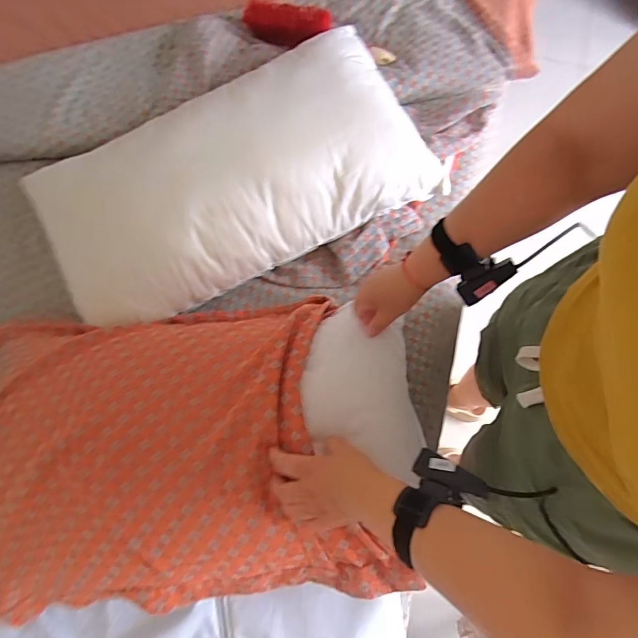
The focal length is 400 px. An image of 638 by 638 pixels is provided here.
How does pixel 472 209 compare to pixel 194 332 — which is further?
pixel 194 332

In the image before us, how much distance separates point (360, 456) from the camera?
46.9 centimetres

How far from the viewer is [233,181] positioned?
2.020ft

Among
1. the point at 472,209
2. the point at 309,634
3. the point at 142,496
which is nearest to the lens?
the point at 472,209

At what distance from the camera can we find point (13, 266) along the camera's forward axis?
74.5 cm

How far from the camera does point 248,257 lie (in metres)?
0.663

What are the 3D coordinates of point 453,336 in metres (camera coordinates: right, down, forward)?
(0.241, 0.032, 0.723)

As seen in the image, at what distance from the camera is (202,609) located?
58.0cm

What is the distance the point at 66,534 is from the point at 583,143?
68.1cm

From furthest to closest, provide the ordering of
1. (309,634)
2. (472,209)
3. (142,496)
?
(309,634) → (142,496) → (472,209)

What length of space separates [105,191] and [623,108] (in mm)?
646

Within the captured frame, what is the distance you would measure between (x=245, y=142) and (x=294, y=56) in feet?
0.650

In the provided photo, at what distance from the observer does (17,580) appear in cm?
51.9

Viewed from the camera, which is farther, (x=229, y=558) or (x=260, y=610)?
(x=260, y=610)

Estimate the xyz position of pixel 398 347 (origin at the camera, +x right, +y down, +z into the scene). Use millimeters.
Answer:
(116, 42, 589)

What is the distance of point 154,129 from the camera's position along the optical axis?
662 millimetres

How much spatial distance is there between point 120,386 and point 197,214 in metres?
0.274

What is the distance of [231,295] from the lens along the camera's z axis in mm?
733

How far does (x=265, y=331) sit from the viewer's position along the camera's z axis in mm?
594

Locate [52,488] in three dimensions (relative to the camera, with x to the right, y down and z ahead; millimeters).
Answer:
(-333, 212, 504)

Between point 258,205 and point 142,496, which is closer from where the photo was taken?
point 142,496

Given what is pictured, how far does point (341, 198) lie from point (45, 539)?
62.6 centimetres

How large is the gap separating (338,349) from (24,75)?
80.3 cm
